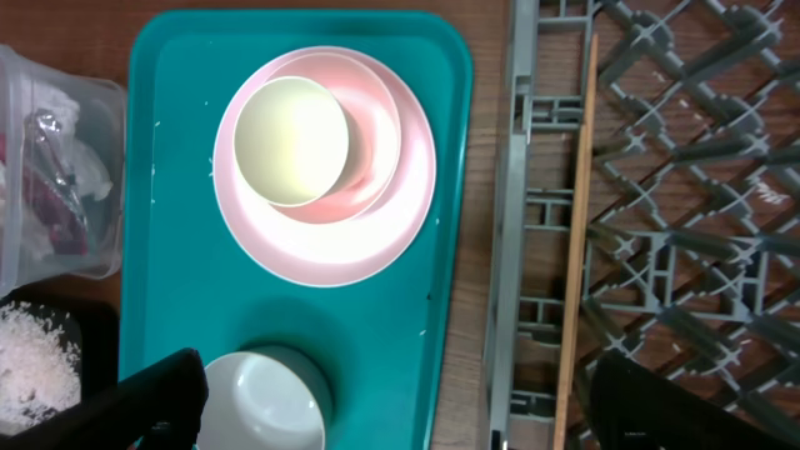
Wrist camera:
(1) how far ahead along the gripper direction is the dish rack at pixel [690, 299]
Solution: 6.1 inches
(2) Give the sideways, vertical and forward/back distances from the fingertips to the white cup at pixel [290, 133].
Solution: 2.5 inches left / 0.8 inches up / 6.8 inches forward
(3) How far do the arm's fingertips sit from the teal serving tray at pixel [206, 304]?
Solution: 13.0 inches
(4) Operator check: the dish rack at pixel [690, 299] left or right of TCP?
Solution: Right
